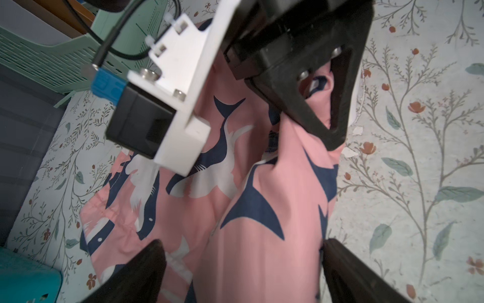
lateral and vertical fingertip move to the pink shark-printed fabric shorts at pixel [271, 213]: right: 1.6cm and up: 1.9cm
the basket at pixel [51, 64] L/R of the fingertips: left
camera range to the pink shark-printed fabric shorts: 9.1cm
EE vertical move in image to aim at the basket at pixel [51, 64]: up
